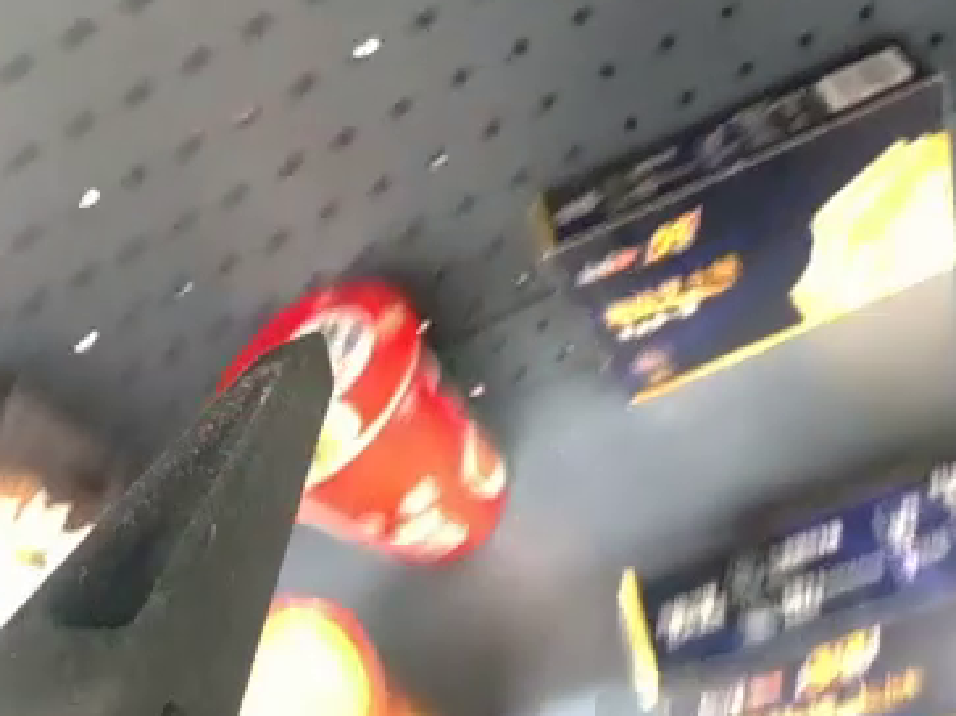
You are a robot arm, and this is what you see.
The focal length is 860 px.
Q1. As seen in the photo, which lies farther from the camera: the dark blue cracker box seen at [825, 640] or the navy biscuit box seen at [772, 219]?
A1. the navy biscuit box

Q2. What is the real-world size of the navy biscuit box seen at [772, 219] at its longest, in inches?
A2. 6.3 in

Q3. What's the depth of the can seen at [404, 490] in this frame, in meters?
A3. 0.350 m

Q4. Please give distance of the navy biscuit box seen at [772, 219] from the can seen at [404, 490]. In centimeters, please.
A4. 18.6 cm

